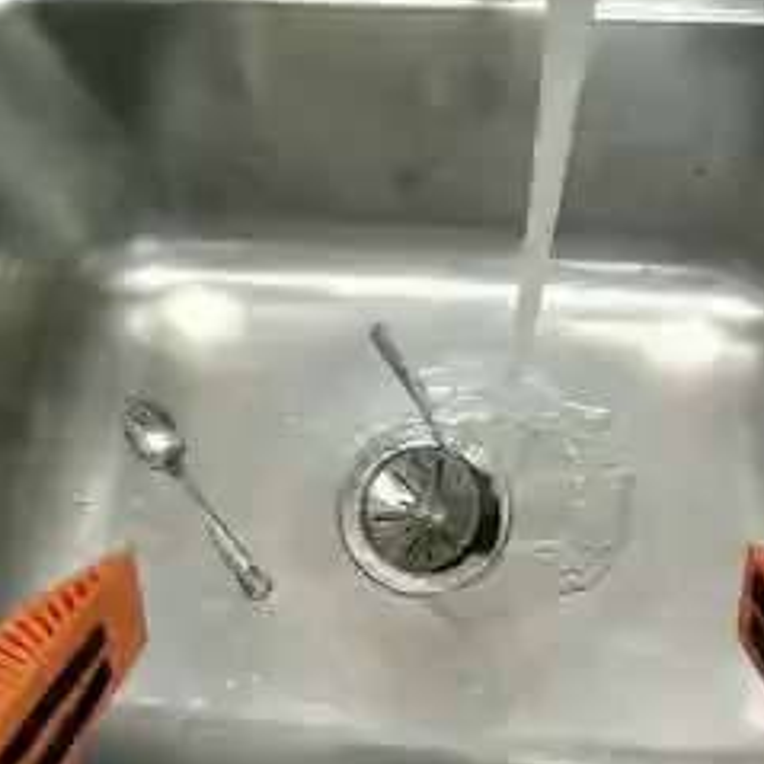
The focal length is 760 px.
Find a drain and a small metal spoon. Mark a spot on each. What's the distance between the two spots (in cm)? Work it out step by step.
Drain: at (423, 519), depth ≈ 51.0 cm
Small metal spoon: at (155, 439), depth ≈ 51.5 cm
Difference in the image plane ≈ 18.9 cm
Depth difference = 51.5 − 51.0 = 0.5 cm
Total distance = √(difference in the image plane² + depth difference²) = √(18.9² + 0.5²) = 18.9 cm
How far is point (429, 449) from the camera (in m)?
0.524
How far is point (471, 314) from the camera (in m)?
0.541
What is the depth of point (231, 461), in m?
0.518
